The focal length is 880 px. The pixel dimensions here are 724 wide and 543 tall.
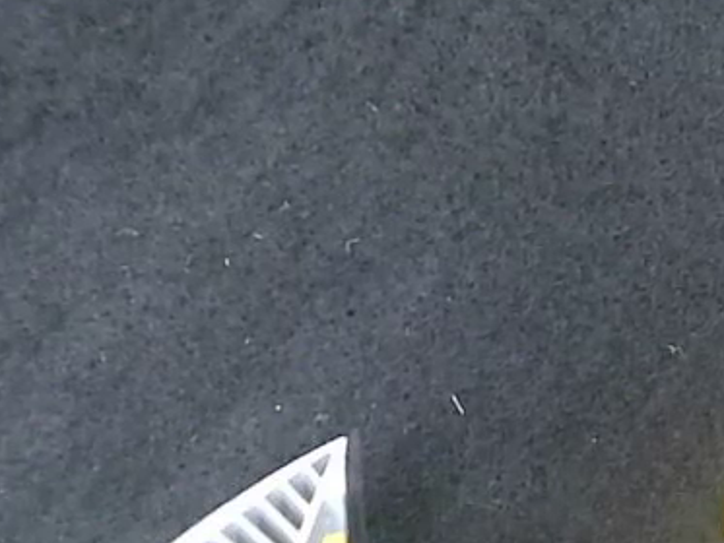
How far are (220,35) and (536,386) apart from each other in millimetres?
84

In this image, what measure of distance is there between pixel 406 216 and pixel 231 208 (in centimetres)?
3.1

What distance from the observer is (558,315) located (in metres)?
0.163

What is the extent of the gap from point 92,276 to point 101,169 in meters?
0.018

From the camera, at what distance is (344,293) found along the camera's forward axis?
15.5cm

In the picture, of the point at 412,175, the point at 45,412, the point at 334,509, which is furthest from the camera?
the point at 412,175

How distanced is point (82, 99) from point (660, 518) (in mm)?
127

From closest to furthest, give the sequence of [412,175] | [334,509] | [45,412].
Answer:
[334,509] < [45,412] < [412,175]

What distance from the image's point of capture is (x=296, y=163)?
15.7cm

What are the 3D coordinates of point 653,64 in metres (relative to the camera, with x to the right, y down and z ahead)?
(0.058, -0.041, 0.177)

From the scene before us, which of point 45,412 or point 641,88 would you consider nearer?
point 45,412

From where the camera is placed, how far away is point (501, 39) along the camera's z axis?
0.559ft

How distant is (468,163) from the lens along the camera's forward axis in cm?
16.4

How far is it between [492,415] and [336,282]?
0.121 ft

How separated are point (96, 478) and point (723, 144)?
0.440 ft

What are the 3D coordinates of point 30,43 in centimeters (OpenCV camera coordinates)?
(-5.4, -3.7, 15.0)

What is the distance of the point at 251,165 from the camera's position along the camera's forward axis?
15.5 centimetres

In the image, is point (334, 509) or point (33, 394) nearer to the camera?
point (334, 509)

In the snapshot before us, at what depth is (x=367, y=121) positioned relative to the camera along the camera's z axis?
0.529ft

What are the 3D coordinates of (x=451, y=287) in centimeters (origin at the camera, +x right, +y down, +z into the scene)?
(1.6, 0.3, 15.9)

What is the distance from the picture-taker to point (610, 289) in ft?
0.546

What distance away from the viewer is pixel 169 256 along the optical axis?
149 millimetres

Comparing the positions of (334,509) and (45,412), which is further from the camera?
(45,412)
